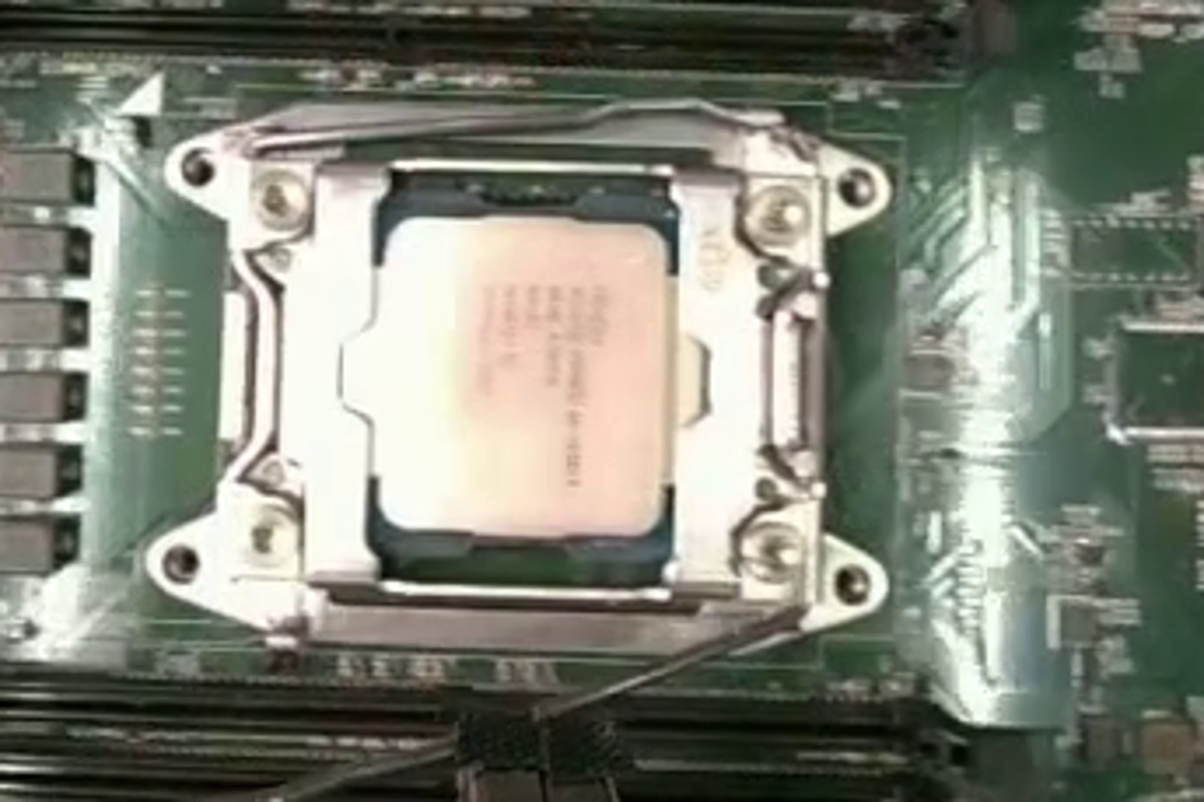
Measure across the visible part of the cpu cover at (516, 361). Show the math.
Physical size ~ 6.8 cm
Edges: (516, 113), (516, 600)
Apparent size = 600 - 113 = 487 px
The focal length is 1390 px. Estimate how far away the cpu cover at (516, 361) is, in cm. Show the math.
Depth = focal length * physical size / apparent size = 1390 * 6.8 / 487 = 19.4 cm
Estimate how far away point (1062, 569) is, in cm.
19.5
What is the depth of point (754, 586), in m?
0.189
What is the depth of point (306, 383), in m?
0.191
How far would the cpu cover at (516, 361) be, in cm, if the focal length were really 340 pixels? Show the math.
Depth = focal length * physical size / apparent size = 340 * 6.8 / 487 = 4.7 cm
